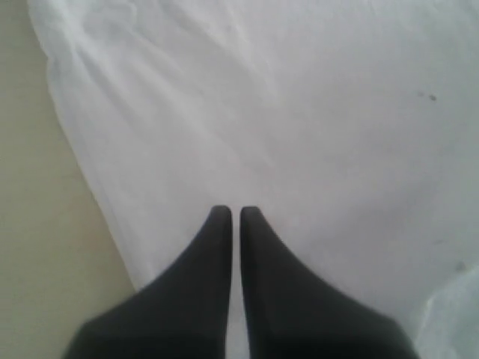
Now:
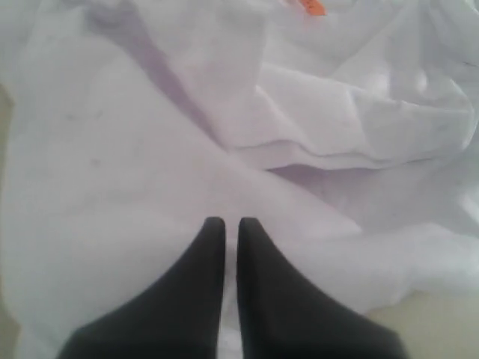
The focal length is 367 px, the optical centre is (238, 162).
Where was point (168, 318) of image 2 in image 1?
on the gripper
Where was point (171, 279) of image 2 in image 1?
on the gripper
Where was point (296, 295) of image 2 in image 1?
on the gripper
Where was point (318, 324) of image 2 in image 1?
on the gripper
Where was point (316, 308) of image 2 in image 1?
on the gripper
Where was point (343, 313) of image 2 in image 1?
on the gripper
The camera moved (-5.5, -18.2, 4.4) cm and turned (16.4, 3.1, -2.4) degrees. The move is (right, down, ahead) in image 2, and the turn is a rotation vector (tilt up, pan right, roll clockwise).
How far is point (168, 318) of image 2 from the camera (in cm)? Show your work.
In image 1: it moves with the camera, so can't triangulate
Depth ≈ 6.3 cm
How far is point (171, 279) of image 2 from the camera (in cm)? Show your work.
In image 1: it moves with the camera, so can't triangulate
Depth ≈ 7.9 cm
